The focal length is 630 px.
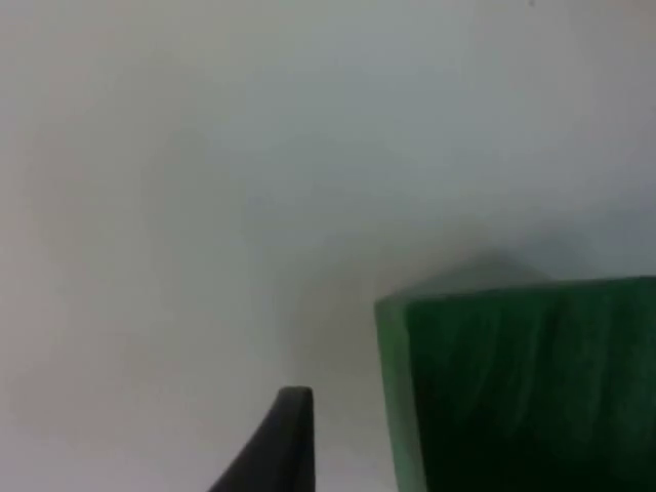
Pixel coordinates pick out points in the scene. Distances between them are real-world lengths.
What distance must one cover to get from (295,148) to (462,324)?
0.244 ft

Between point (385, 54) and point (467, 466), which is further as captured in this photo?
point (385, 54)

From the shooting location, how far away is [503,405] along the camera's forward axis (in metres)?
0.113

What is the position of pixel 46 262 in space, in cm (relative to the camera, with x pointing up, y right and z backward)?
(-0.1, -7.3, -16.2)

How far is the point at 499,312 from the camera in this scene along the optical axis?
0.377 ft

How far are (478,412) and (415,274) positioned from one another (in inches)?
2.25

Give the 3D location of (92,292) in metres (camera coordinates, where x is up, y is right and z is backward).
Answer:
(-0.009, -0.061, -0.162)

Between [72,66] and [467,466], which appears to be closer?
[467,466]

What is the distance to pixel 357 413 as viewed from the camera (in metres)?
0.161

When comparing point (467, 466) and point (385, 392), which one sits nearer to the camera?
point (467, 466)

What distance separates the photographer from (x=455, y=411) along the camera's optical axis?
4.41 inches

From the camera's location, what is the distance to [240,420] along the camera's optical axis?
0.160 meters

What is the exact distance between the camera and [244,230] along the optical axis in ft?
0.539

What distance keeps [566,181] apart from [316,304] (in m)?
0.074

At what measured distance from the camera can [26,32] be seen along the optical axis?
168 mm

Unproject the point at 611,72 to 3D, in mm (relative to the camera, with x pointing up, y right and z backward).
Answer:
(50, 75, -171)

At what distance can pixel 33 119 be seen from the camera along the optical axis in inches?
6.53

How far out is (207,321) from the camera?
16.2 centimetres

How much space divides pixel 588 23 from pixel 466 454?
124mm

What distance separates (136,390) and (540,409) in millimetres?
99

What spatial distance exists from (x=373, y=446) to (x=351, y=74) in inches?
3.84
